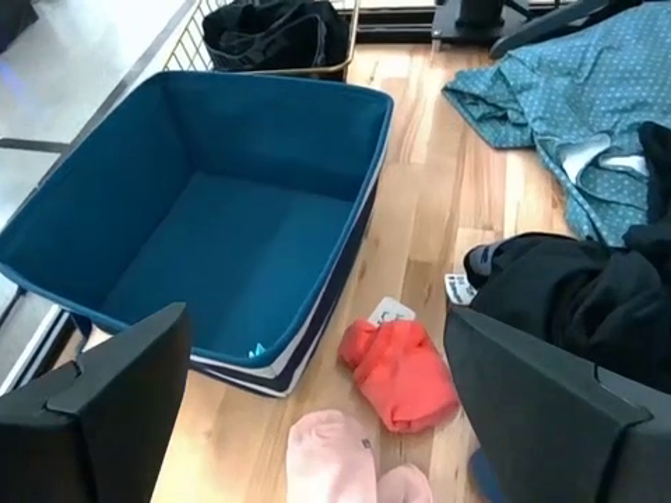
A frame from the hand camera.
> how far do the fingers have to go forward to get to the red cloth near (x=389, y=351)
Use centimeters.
22.2 centimeters.
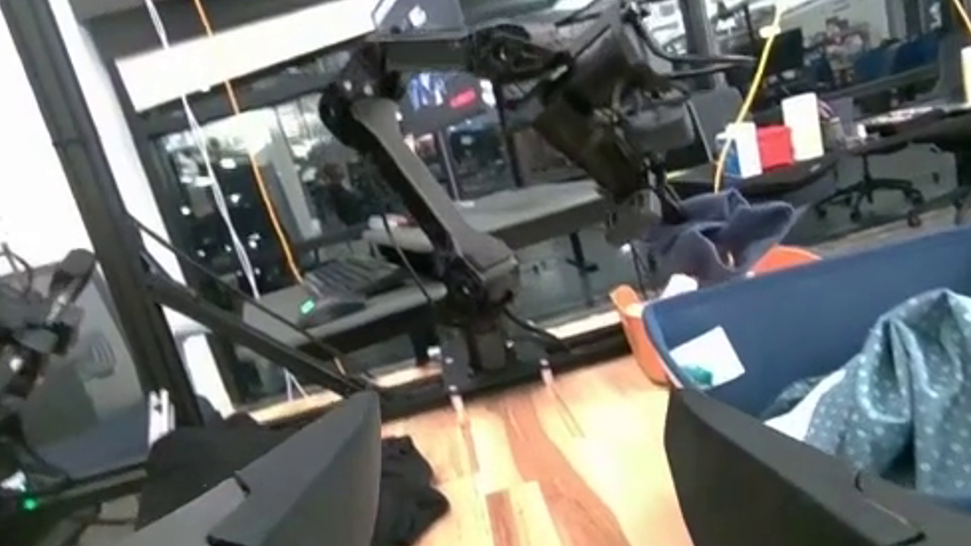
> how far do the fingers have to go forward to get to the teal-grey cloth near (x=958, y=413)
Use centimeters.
16.1 centimeters.
